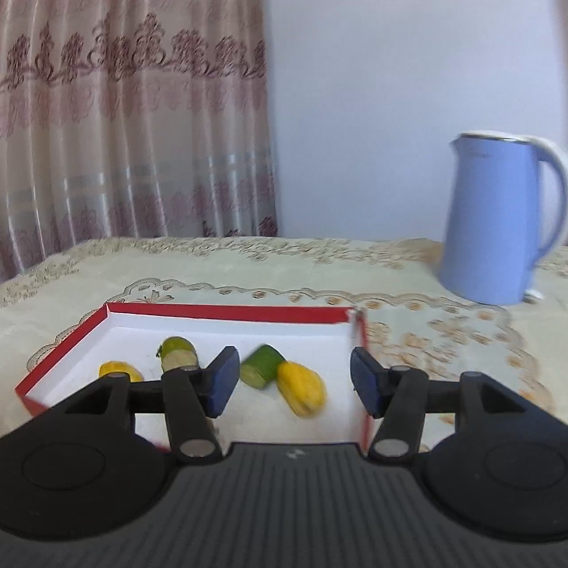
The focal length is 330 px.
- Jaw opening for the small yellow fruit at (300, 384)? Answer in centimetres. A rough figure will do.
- about 3 centimeters
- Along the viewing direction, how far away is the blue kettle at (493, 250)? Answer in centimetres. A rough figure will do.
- about 38 centimeters
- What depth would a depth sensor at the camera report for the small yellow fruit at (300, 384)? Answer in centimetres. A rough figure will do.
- about 25 centimeters
